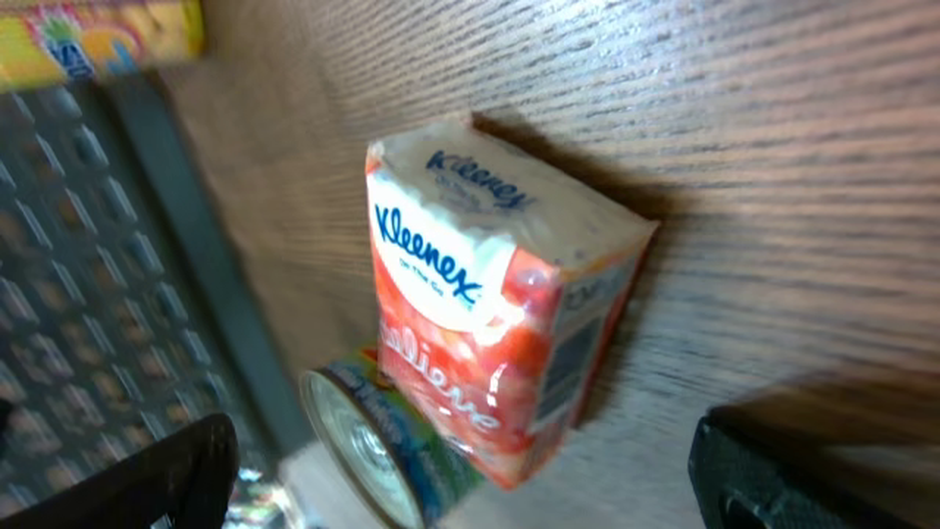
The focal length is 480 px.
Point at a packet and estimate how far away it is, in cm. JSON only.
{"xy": [507, 249], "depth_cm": 7.5}
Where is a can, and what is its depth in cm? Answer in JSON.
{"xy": [409, 475], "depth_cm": 14.7}
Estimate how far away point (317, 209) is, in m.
0.194
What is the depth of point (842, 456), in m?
0.077
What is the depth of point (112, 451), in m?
0.295
